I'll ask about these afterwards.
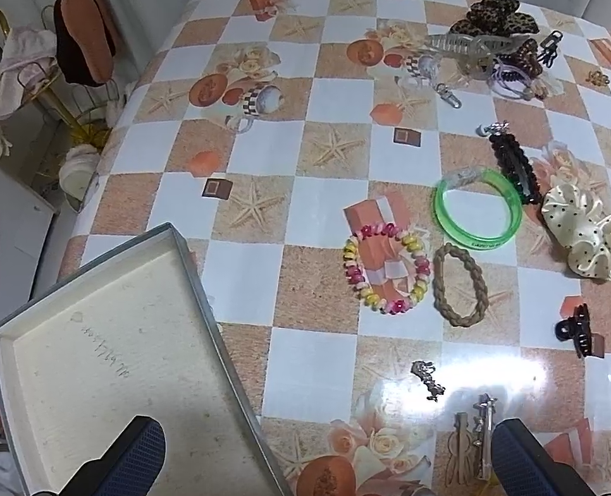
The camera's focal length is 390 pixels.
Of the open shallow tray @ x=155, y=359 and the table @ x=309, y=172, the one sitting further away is the table.
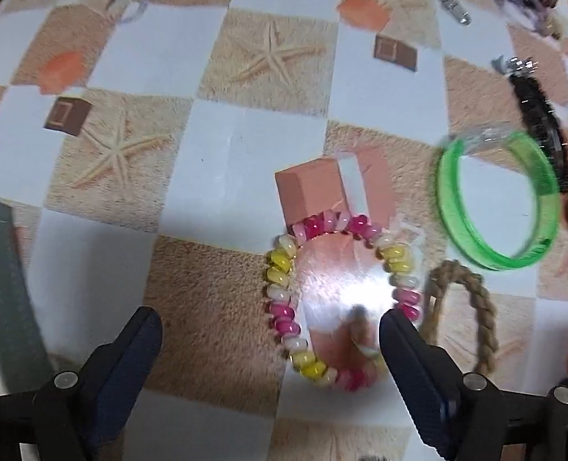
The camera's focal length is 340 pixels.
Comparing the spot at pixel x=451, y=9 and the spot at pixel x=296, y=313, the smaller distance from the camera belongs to the spot at pixel x=296, y=313.
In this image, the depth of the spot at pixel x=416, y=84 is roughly 157 millimetres.
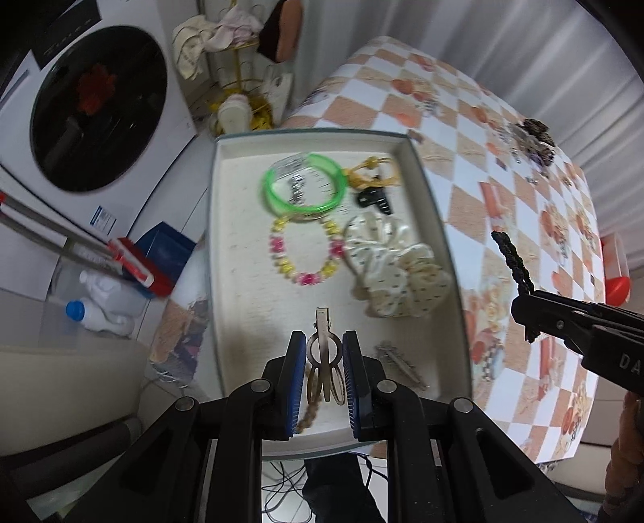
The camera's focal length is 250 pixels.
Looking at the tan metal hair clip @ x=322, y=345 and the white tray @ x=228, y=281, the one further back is the white tray.
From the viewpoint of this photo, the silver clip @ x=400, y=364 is 210 millimetres away.
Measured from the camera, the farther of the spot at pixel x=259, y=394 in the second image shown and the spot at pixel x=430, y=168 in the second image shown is the spot at pixel x=430, y=168 in the second image shown.
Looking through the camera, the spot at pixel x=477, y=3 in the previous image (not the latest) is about 178 millimetres away.
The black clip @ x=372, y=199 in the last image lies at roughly 230 millimetres from the camera.
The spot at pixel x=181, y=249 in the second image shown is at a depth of 135 millimetres.
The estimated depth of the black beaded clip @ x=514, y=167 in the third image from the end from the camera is 315 millimetres.
